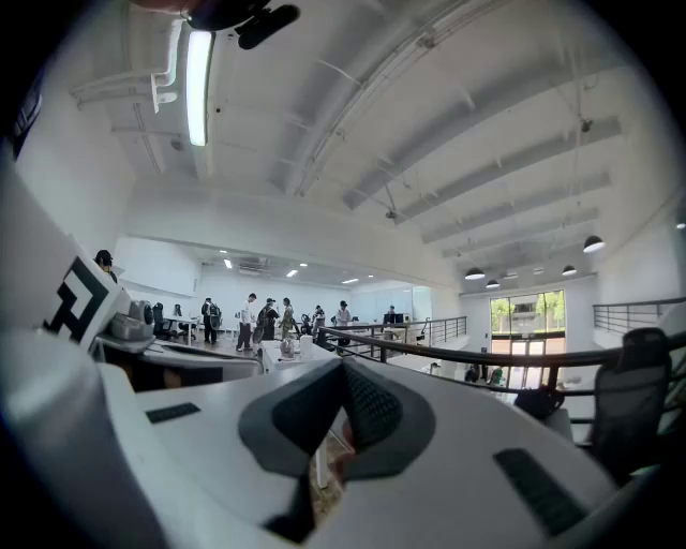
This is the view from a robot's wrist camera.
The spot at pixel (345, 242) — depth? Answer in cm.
333.9 centimeters
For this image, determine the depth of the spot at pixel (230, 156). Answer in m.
1.821 meters
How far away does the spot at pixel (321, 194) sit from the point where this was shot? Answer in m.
3.088 meters
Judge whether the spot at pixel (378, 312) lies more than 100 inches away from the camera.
yes
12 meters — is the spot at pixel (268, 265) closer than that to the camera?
yes
